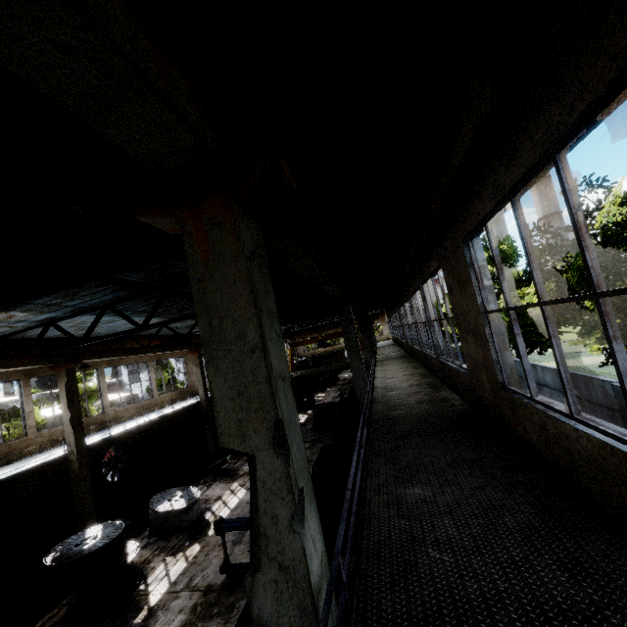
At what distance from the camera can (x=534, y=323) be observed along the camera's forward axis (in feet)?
63.7

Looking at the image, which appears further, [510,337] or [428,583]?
[510,337]

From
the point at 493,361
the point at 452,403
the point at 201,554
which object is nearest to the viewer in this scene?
the point at 493,361

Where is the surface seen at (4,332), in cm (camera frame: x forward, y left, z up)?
(1313, 1295, -80)

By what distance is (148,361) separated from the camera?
73.8 feet

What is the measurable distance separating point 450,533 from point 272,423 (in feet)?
9.02

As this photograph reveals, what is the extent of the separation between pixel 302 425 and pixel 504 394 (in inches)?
871

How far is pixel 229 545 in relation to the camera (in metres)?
11.2

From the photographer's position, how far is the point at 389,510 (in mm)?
4098

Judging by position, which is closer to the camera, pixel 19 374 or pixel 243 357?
pixel 243 357

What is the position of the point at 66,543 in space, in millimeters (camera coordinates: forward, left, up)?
(10117, 7983, -7414)

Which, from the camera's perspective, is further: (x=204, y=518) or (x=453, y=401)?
(x=204, y=518)

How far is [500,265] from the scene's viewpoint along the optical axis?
4469mm

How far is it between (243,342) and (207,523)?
14.4m

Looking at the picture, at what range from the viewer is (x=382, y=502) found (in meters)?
4.34

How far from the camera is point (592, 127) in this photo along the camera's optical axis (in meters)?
2.52

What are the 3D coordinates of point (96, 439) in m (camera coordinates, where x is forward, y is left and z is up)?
(15.16, 10.49, -6.09)

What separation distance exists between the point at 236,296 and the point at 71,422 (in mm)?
15437

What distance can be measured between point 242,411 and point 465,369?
22.8 ft

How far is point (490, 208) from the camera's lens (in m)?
4.09

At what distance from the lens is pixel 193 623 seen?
8094 mm

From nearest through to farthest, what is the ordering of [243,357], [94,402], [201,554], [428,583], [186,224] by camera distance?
[243,357], [186,224], [428,583], [201,554], [94,402]

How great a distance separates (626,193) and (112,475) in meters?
27.7
